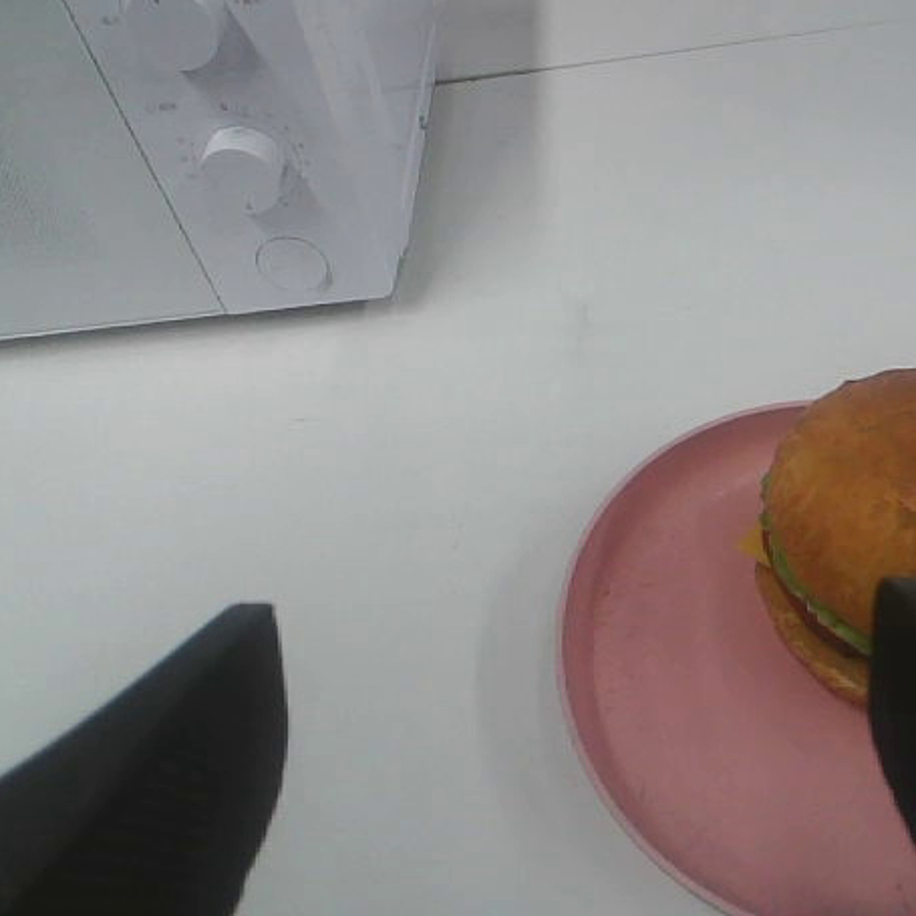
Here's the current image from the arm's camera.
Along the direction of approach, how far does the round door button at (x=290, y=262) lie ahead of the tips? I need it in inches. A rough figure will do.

16 inches.

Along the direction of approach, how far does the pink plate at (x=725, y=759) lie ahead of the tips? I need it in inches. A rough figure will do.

7 inches.

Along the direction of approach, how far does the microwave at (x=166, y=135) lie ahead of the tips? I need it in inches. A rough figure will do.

15 inches.

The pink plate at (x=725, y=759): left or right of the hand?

Right.

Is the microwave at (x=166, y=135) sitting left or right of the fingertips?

Left.

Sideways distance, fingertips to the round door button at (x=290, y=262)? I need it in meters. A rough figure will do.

Left 0.13 meters.

